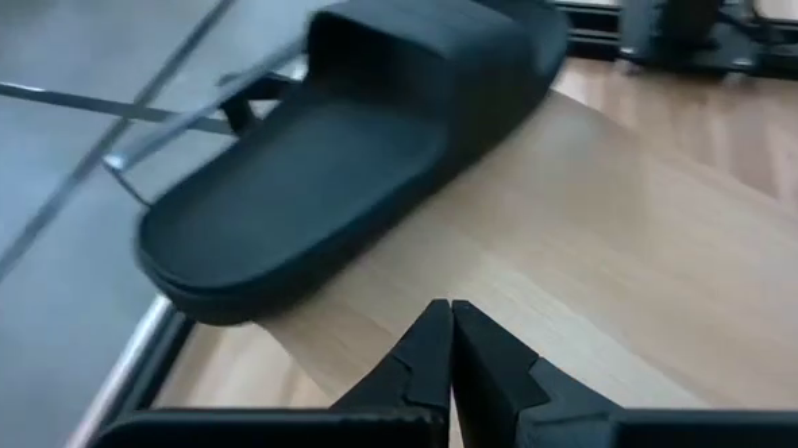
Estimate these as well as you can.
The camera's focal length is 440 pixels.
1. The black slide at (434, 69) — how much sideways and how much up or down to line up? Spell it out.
Zero centimetres to the left and six centimetres up
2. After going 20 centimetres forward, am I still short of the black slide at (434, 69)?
Nope
